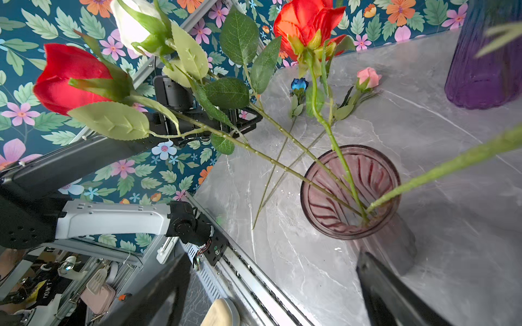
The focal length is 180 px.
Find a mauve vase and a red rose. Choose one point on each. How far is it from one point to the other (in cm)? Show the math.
Mauve vase: at (385, 237), depth ≈ 20.5 cm
Red rose: at (66, 100), depth ≈ 15.1 cm
Offset in the image plane ≈ 32.3 cm
Depth offset = 20.5 - 15.1 = 5.4 cm
Straight-line distance = √(offset in the image plane² + depth offset²) = √(32.3² + 5.4²) = 32.7 cm
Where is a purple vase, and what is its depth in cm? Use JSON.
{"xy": [484, 79], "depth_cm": 30.0}
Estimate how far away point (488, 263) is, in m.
0.242
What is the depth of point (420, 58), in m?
0.480
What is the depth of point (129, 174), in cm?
68.4
